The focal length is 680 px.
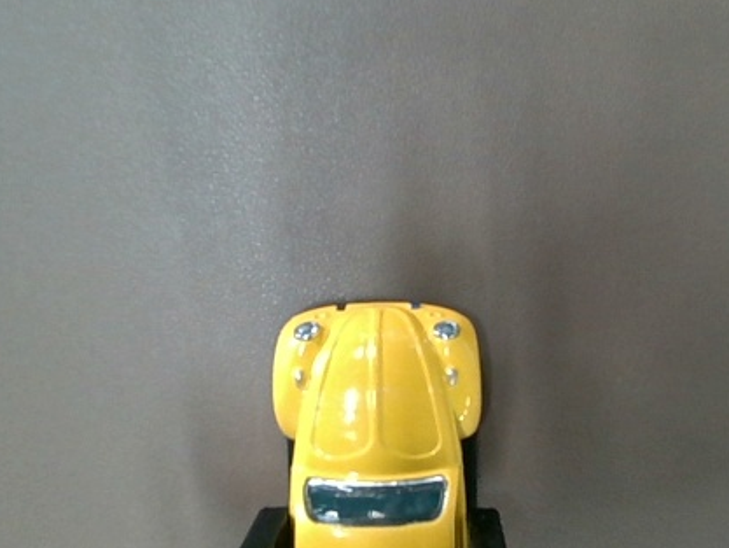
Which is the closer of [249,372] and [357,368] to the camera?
[357,368]

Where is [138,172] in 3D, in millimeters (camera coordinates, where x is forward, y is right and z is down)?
(162, -52, -23)

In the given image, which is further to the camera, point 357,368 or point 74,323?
point 74,323

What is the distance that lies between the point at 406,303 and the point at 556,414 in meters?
0.046

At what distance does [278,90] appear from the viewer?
15.7cm

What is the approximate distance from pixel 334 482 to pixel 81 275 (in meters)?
0.079

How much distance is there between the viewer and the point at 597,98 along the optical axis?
152 millimetres

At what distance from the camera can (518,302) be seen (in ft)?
0.517

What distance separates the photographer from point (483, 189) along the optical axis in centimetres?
15.6

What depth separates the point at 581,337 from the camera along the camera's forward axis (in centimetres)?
15.7

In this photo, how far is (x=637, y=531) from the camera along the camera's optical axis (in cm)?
16.1

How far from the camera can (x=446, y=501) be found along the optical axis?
0.136 meters

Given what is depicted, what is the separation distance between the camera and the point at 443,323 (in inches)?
5.84

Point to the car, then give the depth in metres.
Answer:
[374,436], 0.137 metres

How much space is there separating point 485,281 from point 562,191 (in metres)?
0.027

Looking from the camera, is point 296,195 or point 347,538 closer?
point 347,538

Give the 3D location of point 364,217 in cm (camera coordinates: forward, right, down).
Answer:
(15.9, 0.0, -1.3)

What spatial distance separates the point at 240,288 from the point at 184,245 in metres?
0.016
